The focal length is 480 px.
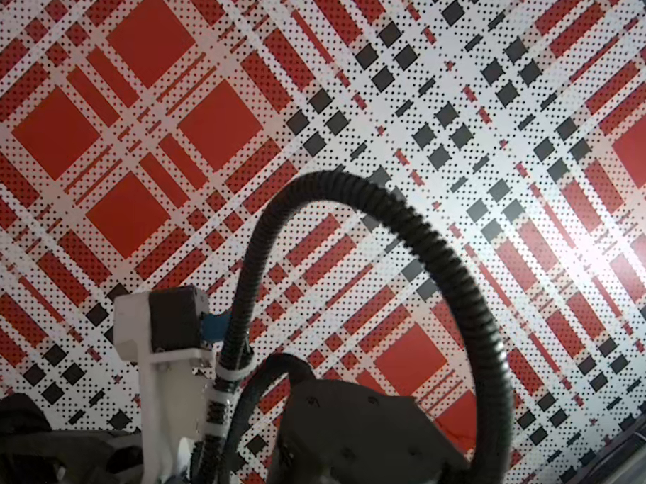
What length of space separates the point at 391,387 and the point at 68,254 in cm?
42.6

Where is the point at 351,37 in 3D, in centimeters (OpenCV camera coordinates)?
(2.5, -21.2, 56.0)

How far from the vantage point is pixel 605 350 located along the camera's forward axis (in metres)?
0.742

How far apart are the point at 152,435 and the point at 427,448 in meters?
0.119

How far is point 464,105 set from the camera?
2.028 ft

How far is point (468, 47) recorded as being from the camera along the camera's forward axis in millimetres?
608

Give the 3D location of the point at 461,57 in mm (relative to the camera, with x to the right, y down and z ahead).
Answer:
(146, -196, 607)

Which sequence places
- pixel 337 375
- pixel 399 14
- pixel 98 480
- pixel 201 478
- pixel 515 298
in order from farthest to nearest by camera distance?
pixel 515 298 > pixel 337 375 > pixel 399 14 > pixel 201 478 > pixel 98 480

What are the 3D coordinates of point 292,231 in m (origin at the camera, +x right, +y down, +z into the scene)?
(-0.040, -0.012, 0.573)

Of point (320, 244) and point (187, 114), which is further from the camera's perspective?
point (320, 244)

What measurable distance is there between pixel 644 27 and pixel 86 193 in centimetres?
66.7

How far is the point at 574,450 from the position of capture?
75.7 cm

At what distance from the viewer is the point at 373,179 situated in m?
0.596

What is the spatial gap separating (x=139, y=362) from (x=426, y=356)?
19.27 inches

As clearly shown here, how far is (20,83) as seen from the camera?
44.5cm

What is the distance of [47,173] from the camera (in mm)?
469

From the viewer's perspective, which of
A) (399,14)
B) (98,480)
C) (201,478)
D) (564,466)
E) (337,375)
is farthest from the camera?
(564,466)

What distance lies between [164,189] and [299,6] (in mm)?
238

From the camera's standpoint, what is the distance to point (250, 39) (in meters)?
0.522

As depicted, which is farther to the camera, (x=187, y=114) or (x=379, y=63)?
(x=379, y=63)

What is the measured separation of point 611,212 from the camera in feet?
2.320

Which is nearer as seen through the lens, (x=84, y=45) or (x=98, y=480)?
(x=98, y=480)
